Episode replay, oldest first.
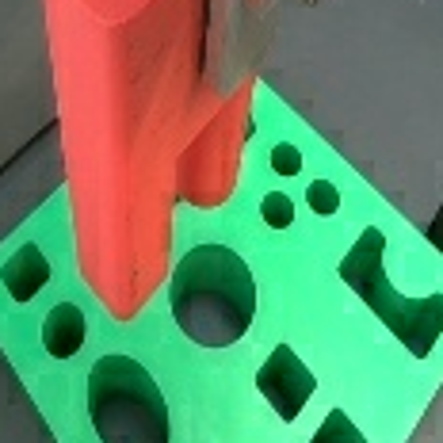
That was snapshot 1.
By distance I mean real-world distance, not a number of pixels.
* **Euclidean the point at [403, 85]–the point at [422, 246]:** 156 mm
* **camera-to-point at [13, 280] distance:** 385 mm
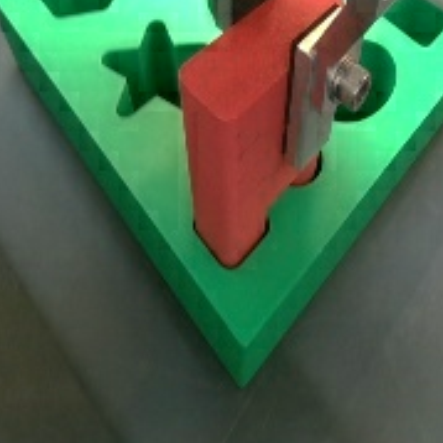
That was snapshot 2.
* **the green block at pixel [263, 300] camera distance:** 150 mm
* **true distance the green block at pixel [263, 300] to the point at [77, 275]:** 109 mm
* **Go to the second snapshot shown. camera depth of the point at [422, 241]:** 213 mm
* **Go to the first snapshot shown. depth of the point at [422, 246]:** 397 mm
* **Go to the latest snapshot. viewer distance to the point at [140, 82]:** 224 mm
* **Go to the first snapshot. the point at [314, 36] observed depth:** 533 mm
